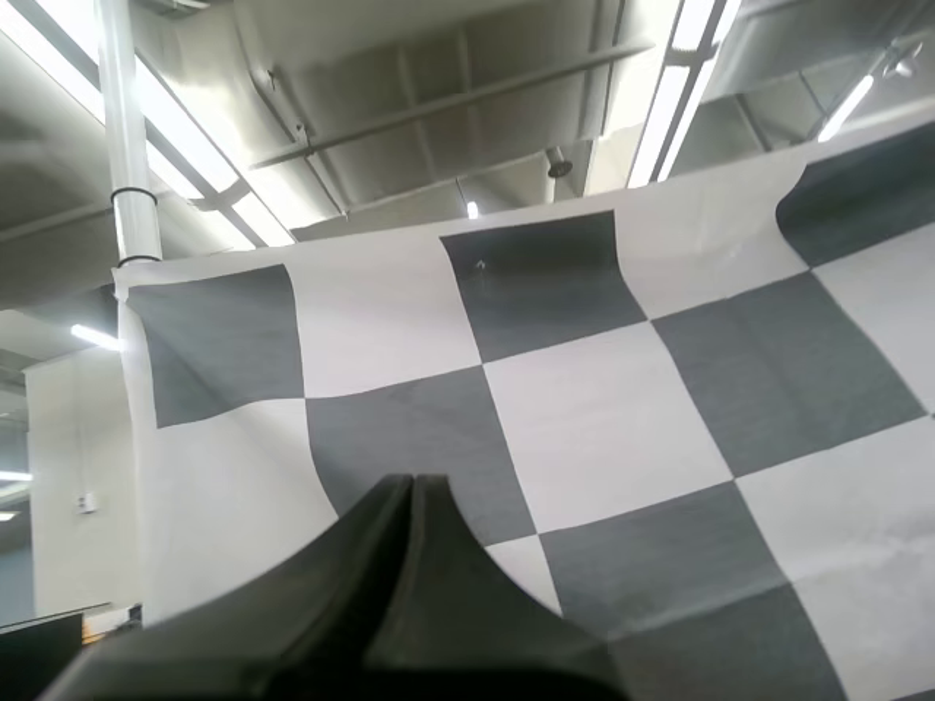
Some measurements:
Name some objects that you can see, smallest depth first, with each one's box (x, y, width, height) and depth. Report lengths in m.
- checkered banner: [117, 126, 818, 575], 0.456 m
- white pole: [96, 0, 66, 263], 0.602 m
- fluorescent ceiling light: [146, 142, 57, 58], 2.132 m
- fluorescent ceiling light: [628, 66, 62, 122], 2.582 m
- fluorescent ceiling light: [232, 193, 63, 54], 2.619 m
- fluorescent ceiling light: [70, 324, 53, 28], 4.000 m

